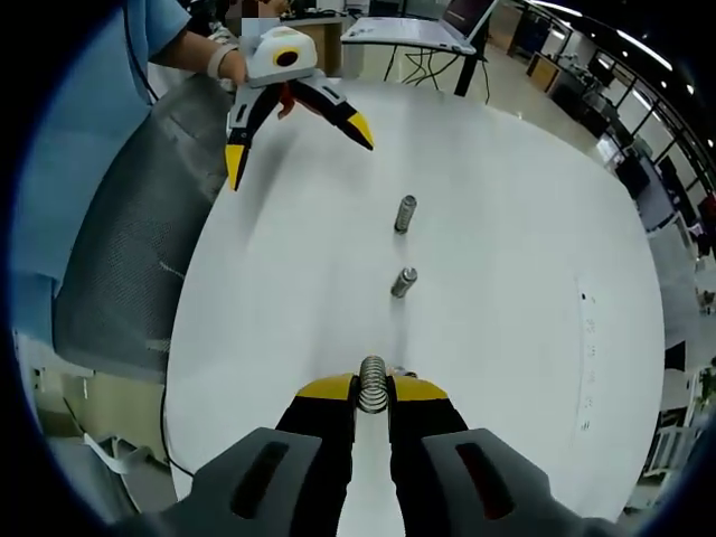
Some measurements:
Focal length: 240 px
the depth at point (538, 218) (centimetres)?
Depth: 30.4 centimetres.

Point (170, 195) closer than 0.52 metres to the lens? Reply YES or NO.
YES

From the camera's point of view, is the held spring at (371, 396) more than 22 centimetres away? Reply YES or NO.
NO

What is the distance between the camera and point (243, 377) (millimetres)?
That's 205 millimetres.

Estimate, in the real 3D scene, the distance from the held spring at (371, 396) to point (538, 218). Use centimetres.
I get 37.1 centimetres.

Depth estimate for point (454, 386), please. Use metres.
I'd estimate 0.215 metres.

